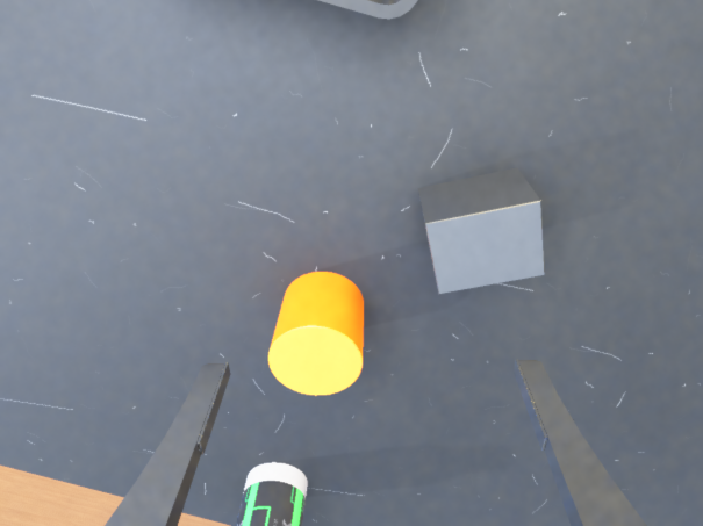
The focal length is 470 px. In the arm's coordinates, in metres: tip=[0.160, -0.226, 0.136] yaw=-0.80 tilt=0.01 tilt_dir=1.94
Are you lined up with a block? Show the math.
Block: at (483, 230)
Where the gripper would land: (372, 191)
Error right in the picture ~ 0.053 m
Error up in the picture ~ -0.001 m
Picture right, in the arm's axes = (cos(yaw), sin(yaw)) = (cos(-0.80), sin(-0.80)) = (0.697, -0.717)
Picture up, in the arm's axes = (-sin(yaw), cos(yaw)) = (0.717, 0.697)
Move = error right * picture right + error up * picture up = 0.053 * (0.697, -0.717) + (-0.001) * (0.717, 0.697) = (0.036, -0.039) m
Goal = tip + move = (0.160, -0.226) + (0.036, -0.039) = (0.196, -0.265) m
Length of the move = sqrt(0.036**2 + (-0.039)**2) = 0.053 m
Lined up (within 0.02 m)? 0.053 >= 0.02, so no
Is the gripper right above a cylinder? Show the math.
Cylinder: at (318, 334)
Where the gripper would land: (372, 191)
Error right in the picture ~ -0.029 m
Error up in the picture ~ -0.057 m
Picture right, in the arm's axes = (cos(yaw), sin(yaw)) = (cos(-0.80), sin(-0.80)) = (0.697, -0.717)
Picture up, in the arm's axes = (-sin(yaw), cos(yaw)) = (0.717, 0.697)
Move = error right * picture right + error up * picture up = -0.029 * (0.697, -0.717) + (-0.057) * (0.717, 0.697) = (-0.061, -0.019) m
Goal = tip + move = (0.160, -0.226) + (-0.061, -0.019) = (0.099, -0.245) m
Length of the move = sqrt((-0.061)**2 + (-0.019)**2) = 0.064 m
Lined up (within 0.02 m)? 0.064 >= 0.02, so no
